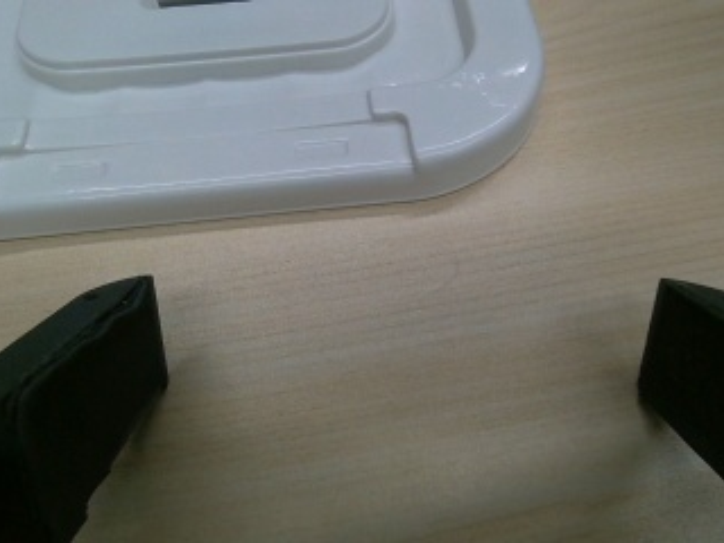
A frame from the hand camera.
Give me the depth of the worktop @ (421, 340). Estimated at 10.5 cm.
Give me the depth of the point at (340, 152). Estimated at 11.3 cm.
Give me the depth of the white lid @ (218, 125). Estimated at 11.7 cm.
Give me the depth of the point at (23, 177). Estimated at 10.9 cm.
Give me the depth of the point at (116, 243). Estimated at 11.4 cm.
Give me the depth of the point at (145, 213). Estimated at 11.2 cm.
